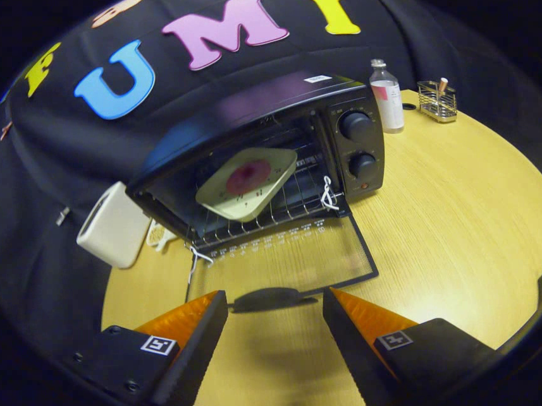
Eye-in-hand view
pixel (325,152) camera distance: 226 mm.
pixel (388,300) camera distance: 192 mm.
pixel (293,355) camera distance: 185 mm.
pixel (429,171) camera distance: 284 mm.
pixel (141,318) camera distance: 315 mm.
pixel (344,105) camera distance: 179 mm.
